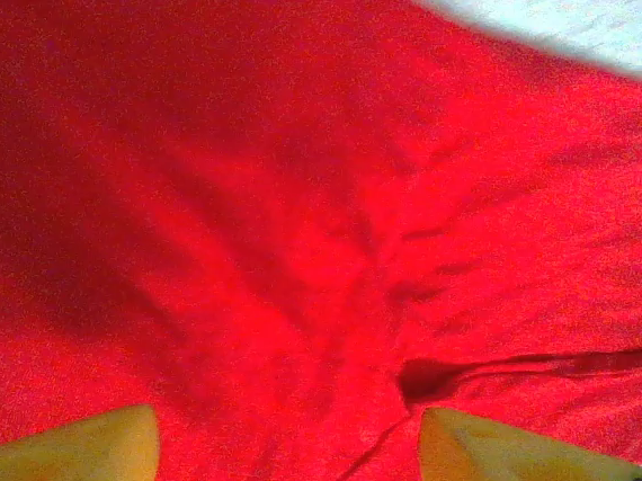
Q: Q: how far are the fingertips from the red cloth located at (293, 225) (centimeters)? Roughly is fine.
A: 7 centimeters
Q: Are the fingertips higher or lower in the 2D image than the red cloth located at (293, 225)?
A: lower
